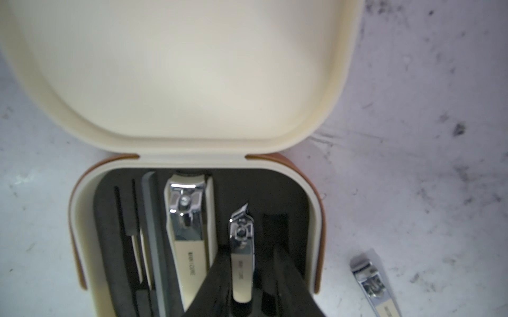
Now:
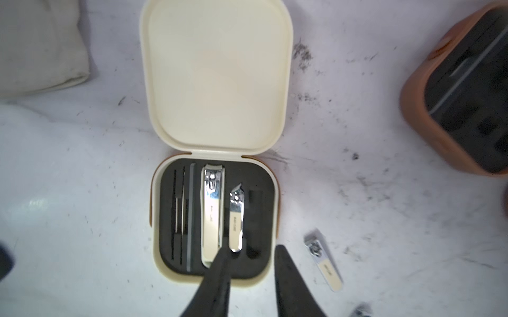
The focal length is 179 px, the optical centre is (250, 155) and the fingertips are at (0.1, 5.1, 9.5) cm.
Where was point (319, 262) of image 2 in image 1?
[377, 304]
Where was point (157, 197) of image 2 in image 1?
[90, 239]
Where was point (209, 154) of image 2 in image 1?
[178, 156]
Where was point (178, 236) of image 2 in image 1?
[144, 293]
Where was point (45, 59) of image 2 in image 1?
out of view
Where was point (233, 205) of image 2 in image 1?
[235, 243]
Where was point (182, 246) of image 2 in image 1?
[153, 306]
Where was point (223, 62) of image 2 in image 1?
out of view
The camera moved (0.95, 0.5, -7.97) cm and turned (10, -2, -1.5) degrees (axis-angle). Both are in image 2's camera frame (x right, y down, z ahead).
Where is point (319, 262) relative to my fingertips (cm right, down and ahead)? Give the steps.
Same point in image 1: (377, 304)
Lens distortion: small
With the camera's turn undone = (377, 304) rotated by (-10, 2, 1.5) degrees = (408, 377)
Disparity in y = 377 - 262 = 115 px
Pixels from centre = 377 - 155 = 222 px
Depth = (focal length × move down - pixels from centre × move ahead) / disparity = (179 × 0.5 - 222 × (-7.97)) / 115 = (89.5 - (-1769.34)) / 115 = 1858.84 / 115 = 16.2 cm
Right of the camera ≈ 6.2 cm
Down from the camera ≈ 9.1 cm
Offset = (right, down, depth) - fingertips = (6.2, 9.1, 16.2) - (0.1, 5.1, 9.5) = (6.1, 4.0, 6.7) cm
Between the fingers? no
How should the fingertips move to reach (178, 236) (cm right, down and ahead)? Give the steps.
Same point in image 1: (144, 293)
Lens distortion: small
With the camera's turn undone = (144, 293) rotated by (-10, 2, 1.5) degrees = (131, 344)
Disparity in y = 344 - 236 = 108 px
Pixels from centre = 344 - 155 = 189 px
Depth = (focal length × move down - pixels from centre × move ahead) / disparity = (179 × 0.5 - 189 × (-7.97)) / 108 = (89.5 - (-1506.33)) / 108 = 1595.83 / 108 = 14.8 cm
Right of the camera ≈ -6.0 cm
Down from the camera ≈ 6.3 cm
Offset = (right, down, depth) - fingertips = (-6.0, 6.3, 14.8) - (0.1, 5.1, 9.5) = (-6.1, 1.2, 5.3) cm
Between the fingers? no
